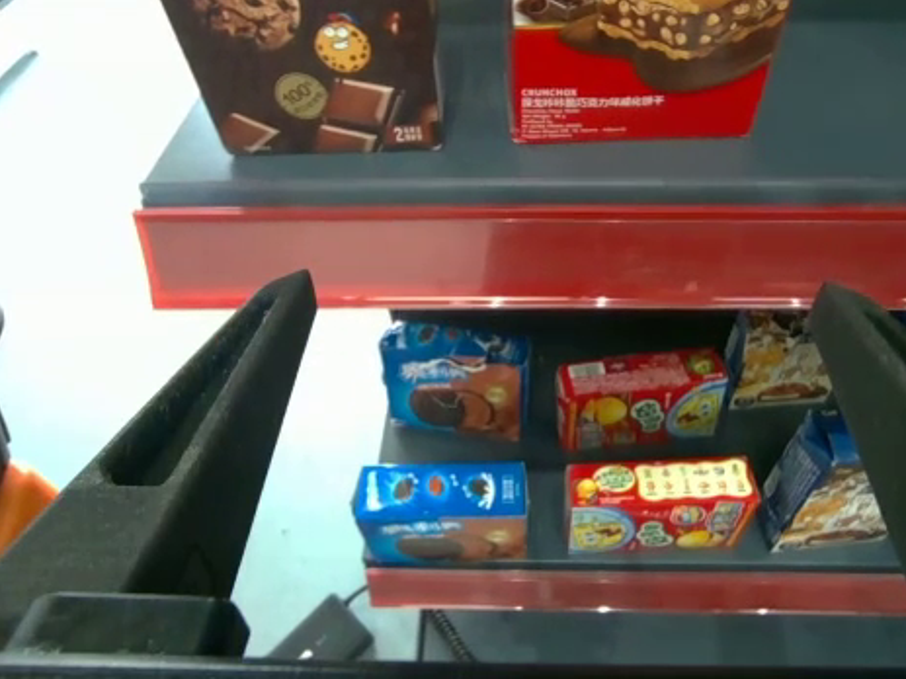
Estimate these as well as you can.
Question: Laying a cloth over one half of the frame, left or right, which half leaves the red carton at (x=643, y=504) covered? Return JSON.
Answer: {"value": "right"}

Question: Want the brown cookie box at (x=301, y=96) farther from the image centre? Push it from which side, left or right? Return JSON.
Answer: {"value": "right"}

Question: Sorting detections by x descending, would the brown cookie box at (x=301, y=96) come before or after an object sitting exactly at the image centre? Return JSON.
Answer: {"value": "after"}

